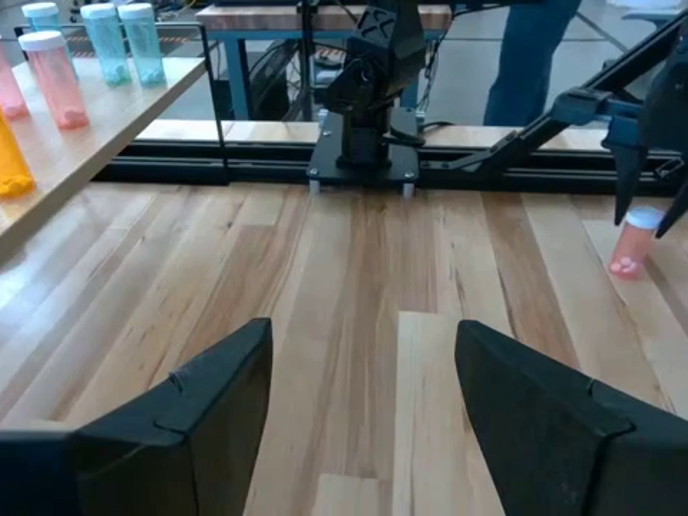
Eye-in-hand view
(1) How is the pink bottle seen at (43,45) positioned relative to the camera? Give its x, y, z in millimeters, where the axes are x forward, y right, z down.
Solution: (311, -195, -147)
